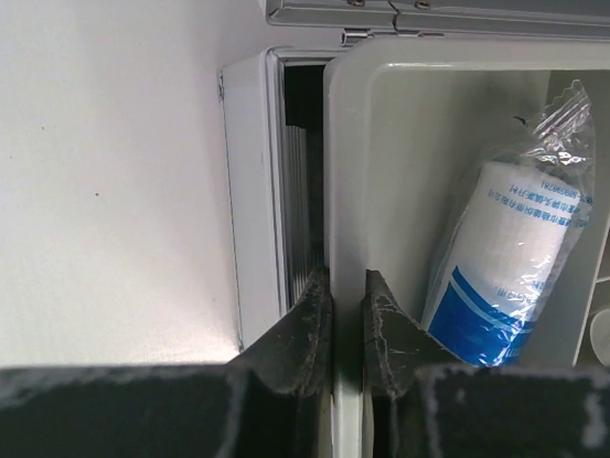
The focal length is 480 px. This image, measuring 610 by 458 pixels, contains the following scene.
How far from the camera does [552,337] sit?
0.583ft

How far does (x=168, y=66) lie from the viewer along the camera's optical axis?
227mm

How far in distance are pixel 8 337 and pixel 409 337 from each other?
22.0 cm

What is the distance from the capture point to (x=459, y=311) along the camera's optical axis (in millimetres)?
143

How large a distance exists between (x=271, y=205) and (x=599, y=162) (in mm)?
108

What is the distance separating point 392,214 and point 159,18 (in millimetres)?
144

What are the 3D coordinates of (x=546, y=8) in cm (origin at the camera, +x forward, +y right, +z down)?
(16.7, 9.0, -8.3)

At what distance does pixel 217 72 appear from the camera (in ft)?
0.766

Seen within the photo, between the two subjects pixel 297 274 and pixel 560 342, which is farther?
pixel 560 342

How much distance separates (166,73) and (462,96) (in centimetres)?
14.1

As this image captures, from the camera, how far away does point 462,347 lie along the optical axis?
143 millimetres

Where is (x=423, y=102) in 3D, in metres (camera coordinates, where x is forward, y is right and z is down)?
(0.151, 0.039, -0.041)

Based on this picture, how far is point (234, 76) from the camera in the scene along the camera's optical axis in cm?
21.0

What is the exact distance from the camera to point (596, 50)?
11.0 cm

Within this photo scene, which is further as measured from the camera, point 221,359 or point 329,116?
point 221,359

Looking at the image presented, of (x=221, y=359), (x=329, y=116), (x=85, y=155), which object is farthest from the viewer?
(x=221, y=359)

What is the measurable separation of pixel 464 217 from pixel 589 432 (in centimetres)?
12.1

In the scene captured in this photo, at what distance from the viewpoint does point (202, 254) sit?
0.835 feet

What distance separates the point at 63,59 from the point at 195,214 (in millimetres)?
89

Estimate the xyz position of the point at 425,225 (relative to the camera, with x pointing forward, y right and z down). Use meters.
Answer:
(0.166, 0.043, -0.001)

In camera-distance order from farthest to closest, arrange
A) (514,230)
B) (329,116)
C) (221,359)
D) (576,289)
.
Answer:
1. (221,359)
2. (576,289)
3. (514,230)
4. (329,116)

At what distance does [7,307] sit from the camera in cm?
23.5

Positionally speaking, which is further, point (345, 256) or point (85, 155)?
point (85, 155)
